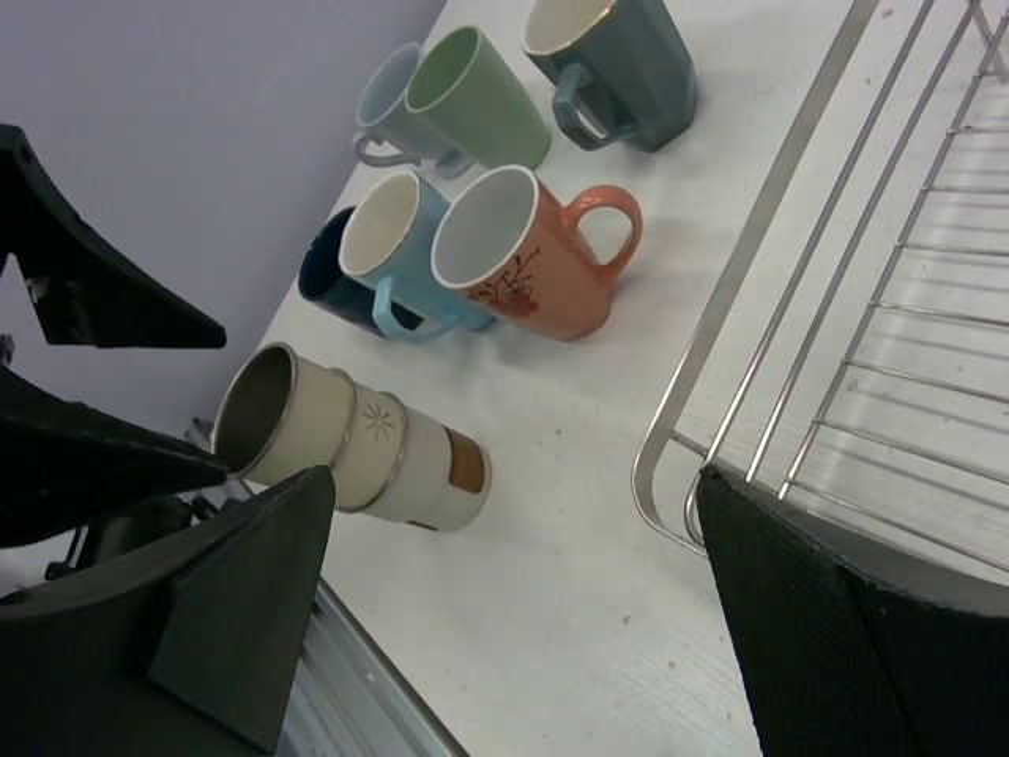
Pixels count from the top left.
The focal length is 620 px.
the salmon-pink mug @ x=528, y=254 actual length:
110 millimeters
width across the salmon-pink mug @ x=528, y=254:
76 millimeters
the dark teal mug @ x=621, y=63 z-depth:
364 millimeters
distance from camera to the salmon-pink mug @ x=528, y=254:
332 millimeters
